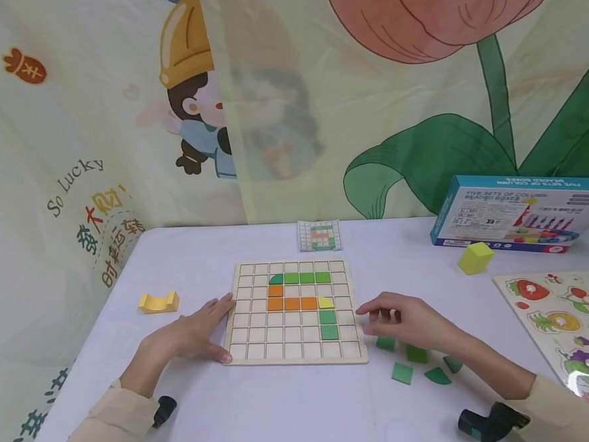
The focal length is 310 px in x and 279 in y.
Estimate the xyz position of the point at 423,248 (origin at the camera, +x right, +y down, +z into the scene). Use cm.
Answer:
(25.3, 6.1, 64.1)

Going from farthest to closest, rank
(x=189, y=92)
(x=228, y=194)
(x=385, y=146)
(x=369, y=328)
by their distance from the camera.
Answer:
(x=228, y=194), (x=385, y=146), (x=189, y=92), (x=369, y=328)

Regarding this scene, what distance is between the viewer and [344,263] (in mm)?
615

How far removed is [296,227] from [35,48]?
1.882 ft

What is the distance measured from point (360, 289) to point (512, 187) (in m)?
0.300

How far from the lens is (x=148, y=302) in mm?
539

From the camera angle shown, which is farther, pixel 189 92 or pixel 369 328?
pixel 189 92

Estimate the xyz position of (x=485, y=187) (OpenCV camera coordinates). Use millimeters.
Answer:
(304, -60, 526)

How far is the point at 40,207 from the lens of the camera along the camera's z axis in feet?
1.640

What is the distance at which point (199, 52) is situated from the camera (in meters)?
0.464

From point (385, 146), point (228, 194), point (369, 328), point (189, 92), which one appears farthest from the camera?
point (228, 194)

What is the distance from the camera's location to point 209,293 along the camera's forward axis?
0.576 meters

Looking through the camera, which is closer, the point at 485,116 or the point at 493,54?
the point at 493,54

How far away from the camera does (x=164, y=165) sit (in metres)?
0.604

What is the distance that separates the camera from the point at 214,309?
495mm

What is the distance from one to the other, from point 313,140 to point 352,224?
9.17 inches

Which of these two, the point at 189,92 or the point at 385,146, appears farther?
the point at 385,146

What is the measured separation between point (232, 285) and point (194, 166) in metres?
0.270

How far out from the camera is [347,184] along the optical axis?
0.639 metres

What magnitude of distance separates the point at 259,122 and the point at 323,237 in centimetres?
29.1

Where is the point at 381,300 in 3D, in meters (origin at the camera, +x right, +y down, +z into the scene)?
(0.128, 0.131, 0.472)

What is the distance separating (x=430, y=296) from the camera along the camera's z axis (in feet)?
1.809

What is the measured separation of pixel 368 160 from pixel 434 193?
0.164 metres
